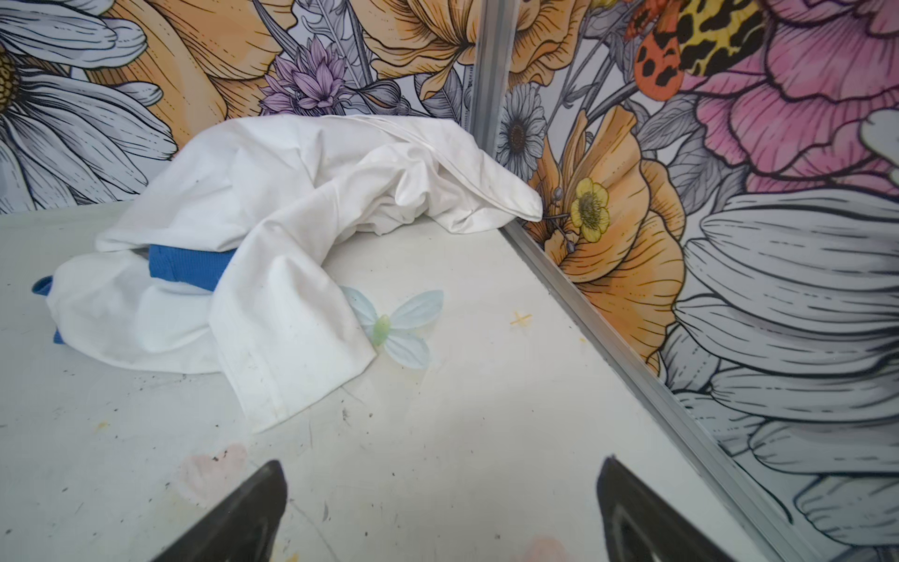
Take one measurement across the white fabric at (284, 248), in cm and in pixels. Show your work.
Real size ~ 30.9 cm
Edge pixels: (145, 369), (434, 119)
Apparent size = sqrt((434 - 145)**2 + (369 - 119)**2) = 382 px
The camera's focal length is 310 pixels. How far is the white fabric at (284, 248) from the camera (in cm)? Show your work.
Depth = focal length * real size / apparent size = 310 * 30.9 / 382 = 25.1 cm
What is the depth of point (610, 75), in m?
0.292
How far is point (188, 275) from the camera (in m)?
0.242
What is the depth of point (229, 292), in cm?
22.1
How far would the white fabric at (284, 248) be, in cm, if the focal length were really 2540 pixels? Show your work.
Depth = focal length * real size / apparent size = 2540 * 30.9 / 382 = 205.5 cm
